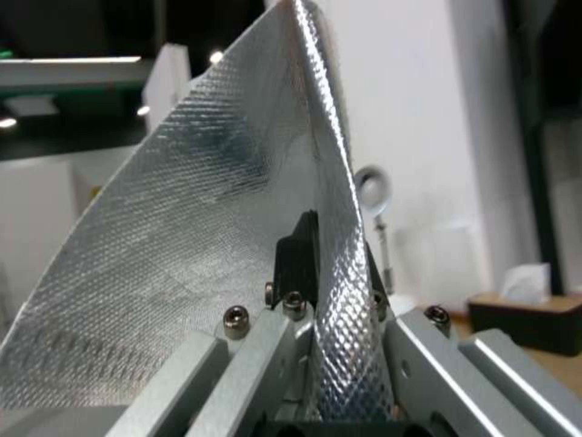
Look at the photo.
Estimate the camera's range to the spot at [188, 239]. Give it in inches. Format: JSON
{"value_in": 6.6}
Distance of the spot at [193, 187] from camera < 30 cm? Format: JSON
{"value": true}
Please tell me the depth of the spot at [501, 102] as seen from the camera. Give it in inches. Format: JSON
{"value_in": 32.1}
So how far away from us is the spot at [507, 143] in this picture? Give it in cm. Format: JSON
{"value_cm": 81.7}
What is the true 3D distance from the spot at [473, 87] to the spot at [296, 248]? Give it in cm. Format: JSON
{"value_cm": 89.7}
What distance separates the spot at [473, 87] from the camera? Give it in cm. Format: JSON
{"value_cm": 80.5}
